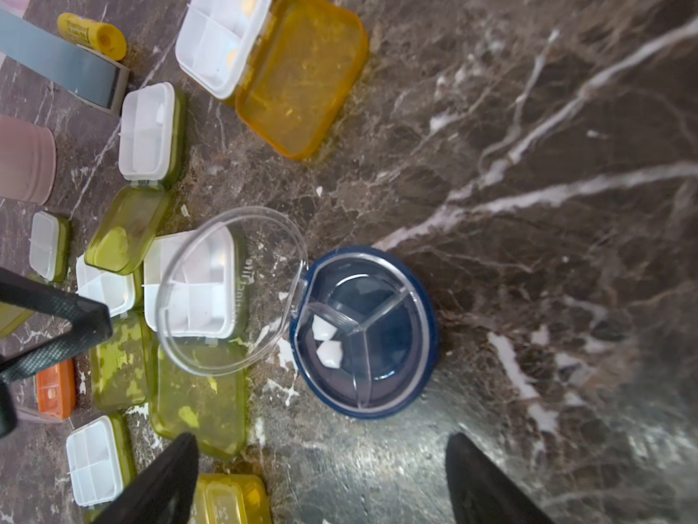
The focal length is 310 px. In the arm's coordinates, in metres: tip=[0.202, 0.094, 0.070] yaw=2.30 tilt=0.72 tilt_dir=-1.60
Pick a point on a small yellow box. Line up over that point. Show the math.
Small yellow box: at (230, 512)
Going straight down, the gripper lands at: (378, 399)
Error right in the image ≈ -0.084 m
Error up in the image ≈ -0.075 m
Image right, in the arm's axes = (cos(yaw), sin(yaw)) = (cos(2.30), sin(2.30)) = (-0.666, 0.746)
Image up, in the arm's axes = (-sin(yaw), cos(yaw)) = (-0.746, -0.666)
Move = error right × image right + error up × image up = -0.084 × (-0.666, 0.746) + (-0.075) × (-0.746, -0.666) = (0.112, -0.013) m
New position = tip + move = (0.202, 0.094) + (0.112, -0.013) = (0.314, 0.081) m
Length of the move = √(0.112² + (-0.013)²) = 0.113 m
Lined up before the move (within 0.02 m)? 0.113 ≥ 0.02, so no
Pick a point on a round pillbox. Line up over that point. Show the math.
Round pillbox: at (377, 341)
Going straight down, the gripper lands at: (378, 399)
Error right in the image ≈ -0.003 m
Error up in the image ≈ 0.023 m
Image right, in the arm's axes = (cos(yaw), sin(yaw)) = (cos(2.30), sin(2.30)) = (-0.666, 0.746)
Image up, in the arm's axes = (-sin(yaw), cos(yaw)) = (-0.746, -0.666)
Move = error right × image right + error up × image up = -0.003 × (-0.666, 0.746) + 0.023 × (-0.746, -0.666) = (-0.015, -0.018) m
New position = tip + move = (0.202, 0.094) + (-0.015, -0.018) = (0.187, 0.076) m
Length of the move = √((-0.015)² + (-0.018)²) = 0.023 m
Lined up before the move (within 0.02 m)? 0.023 ≥ 0.02, so no
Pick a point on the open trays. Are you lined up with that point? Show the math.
Open trays: at (146, 132)
Going straight down, the gripper lands at: (378, 399)
Error right in the image ≈ -0.186 m
Error up in the image ≈ 0.151 m
Image right, in the arm's axes = (cos(yaw), sin(yaw)) = (cos(2.30), sin(2.30)) = (-0.666, 0.746)
Image up, in the arm's axes = (-sin(yaw), cos(yaw)) = (-0.746, -0.666)
Move = error right × image right + error up × image up = -0.186 × (-0.666, 0.746) + 0.151 × (-0.746, -0.666) = (0.011, -0.239) m
New position = tip + move = (0.202, 0.094) + (0.011, -0.239) = (0.213, -0.145) m
Length of the move = √(0.011² + (-0.239)²) = 0.239 m
Lined up (within 0.02 m)? 0.239 ≥ 0.02, so no
